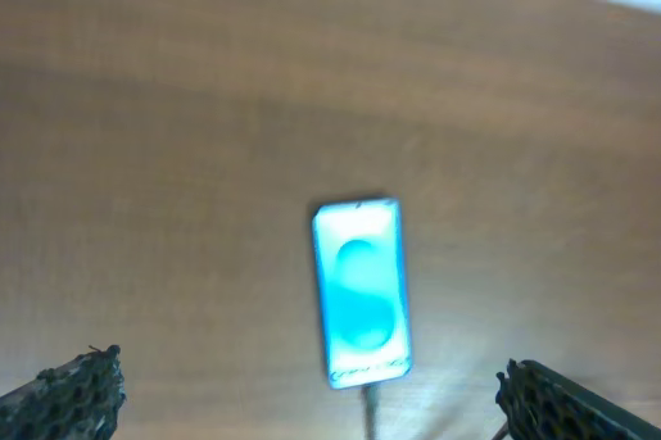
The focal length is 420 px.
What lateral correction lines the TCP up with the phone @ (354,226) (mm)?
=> Maybe 30 mm to the right.
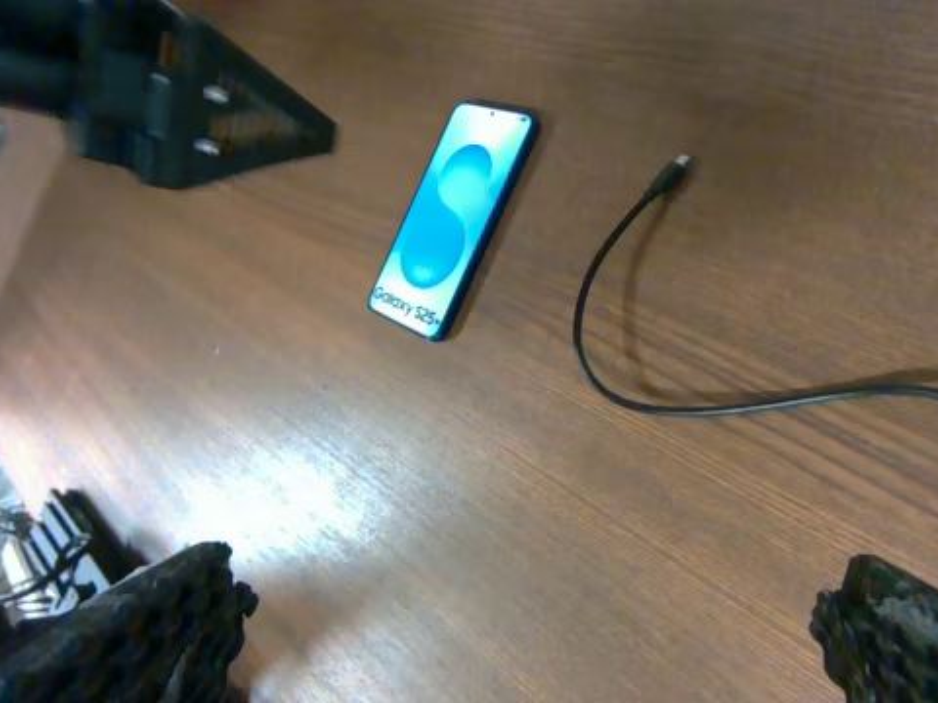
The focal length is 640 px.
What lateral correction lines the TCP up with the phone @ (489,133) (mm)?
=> Maybe 37 mm to the left.
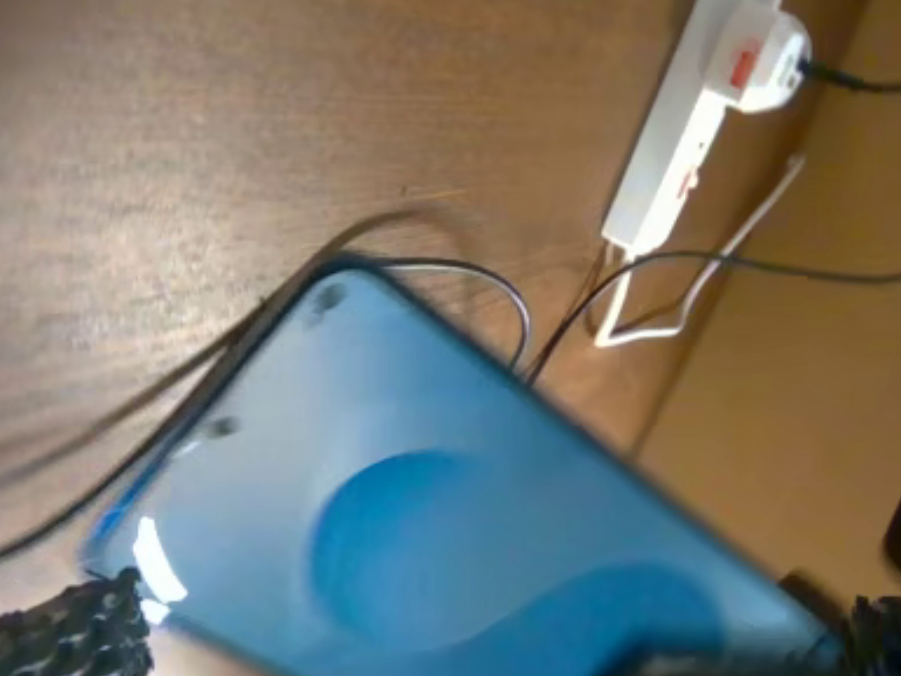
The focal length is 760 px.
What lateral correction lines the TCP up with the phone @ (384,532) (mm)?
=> Maybe 22 mm to the left.
